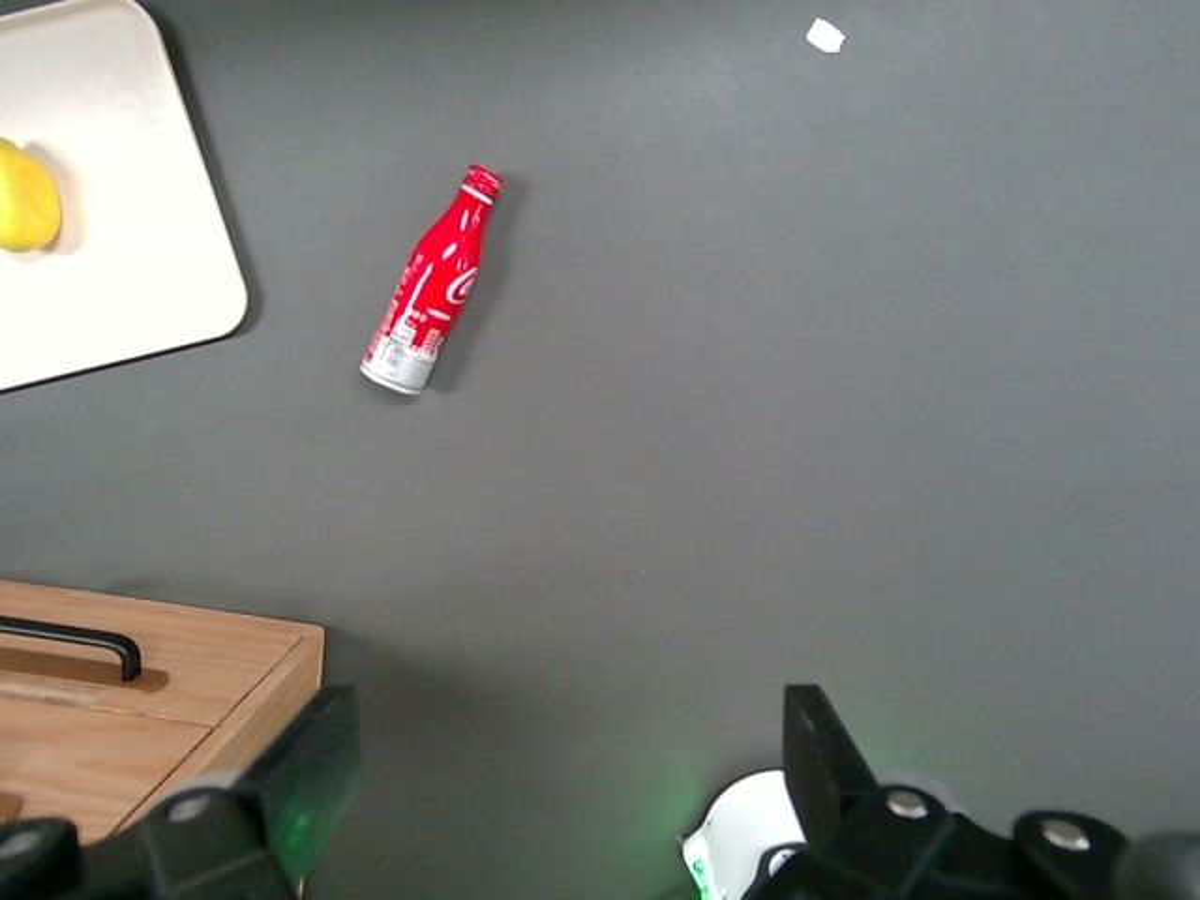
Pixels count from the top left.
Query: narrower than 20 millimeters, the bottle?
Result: No.
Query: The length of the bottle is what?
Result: 185 millimeters.
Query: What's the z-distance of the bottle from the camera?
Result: 547 millimeters.
